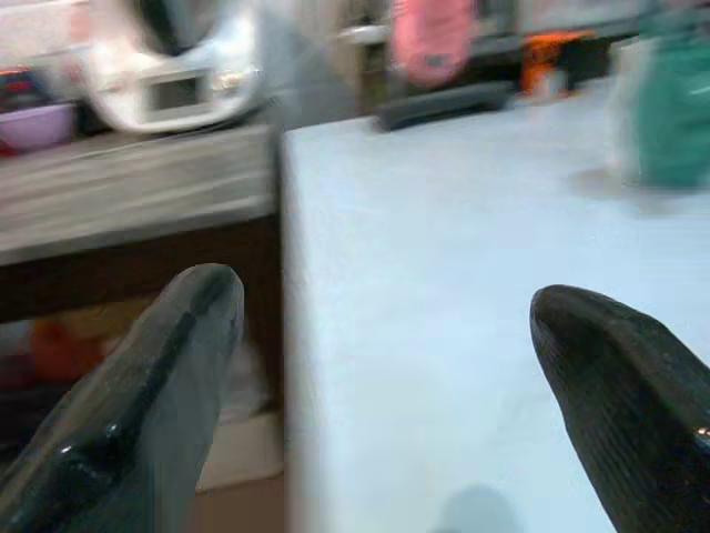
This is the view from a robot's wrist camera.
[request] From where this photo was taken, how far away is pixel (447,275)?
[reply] Its depth is about 25.9 cm.
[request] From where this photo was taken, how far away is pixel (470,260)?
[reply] Its depth is about 27.1 cm.
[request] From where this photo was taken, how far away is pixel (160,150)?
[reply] Its depth is about 71.1 cm.
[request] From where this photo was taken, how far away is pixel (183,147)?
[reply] Its depth is about 70.3 cm.
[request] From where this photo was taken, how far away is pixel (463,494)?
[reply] Its depth is about 14.0 cm.
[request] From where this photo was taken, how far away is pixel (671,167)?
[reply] Its depth is about 32.1 cm.
